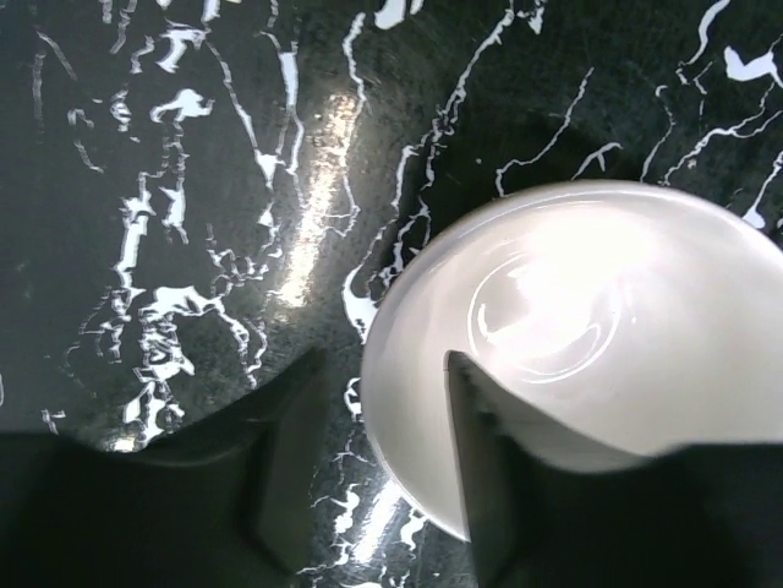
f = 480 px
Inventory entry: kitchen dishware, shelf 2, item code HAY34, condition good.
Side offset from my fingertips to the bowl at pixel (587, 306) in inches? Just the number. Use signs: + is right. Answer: +2.8
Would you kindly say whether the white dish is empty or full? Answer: It looks empty
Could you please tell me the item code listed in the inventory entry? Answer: The item code listed is HAY34.
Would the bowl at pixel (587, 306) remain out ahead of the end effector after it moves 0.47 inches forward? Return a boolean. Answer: true
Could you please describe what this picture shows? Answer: A dark gripper is positioned over a white bowl on a shiny black surface with white marble-like veins.
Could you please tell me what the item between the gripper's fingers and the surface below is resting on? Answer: A black, white-veined marble-look surface
